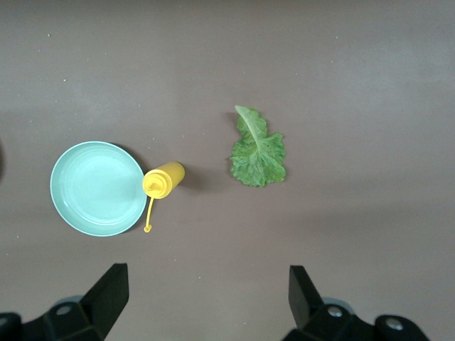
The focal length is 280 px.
In the end effector's frame, what displacement reaches the yellow squeeze bottle?
left: 9.1 cm; up: 1.8 cm; forward: 26.4 cm
I need the approach-axis distance from the fingertips to the lettuce leaf.
approx. 38.9 cm
how much sideways and how much vertical for the gripper to target the lettuce leaf
right: 7.2 cm; up: 4.6 cm
